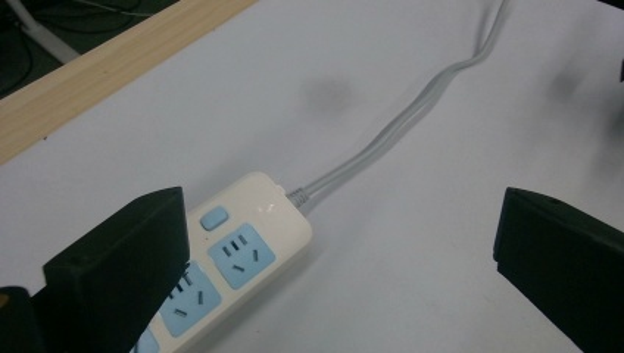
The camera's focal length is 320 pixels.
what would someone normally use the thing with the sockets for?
plugging in several electrical devices
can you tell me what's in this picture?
a white power strip with light blue sockets and a grey cord lies on a white surface, with dark gripper fingers on either side.
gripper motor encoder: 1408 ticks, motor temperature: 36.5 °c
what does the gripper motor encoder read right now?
1408 ticks
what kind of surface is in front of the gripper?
a white tabletop with a wooden edge
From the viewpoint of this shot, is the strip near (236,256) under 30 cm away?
yes
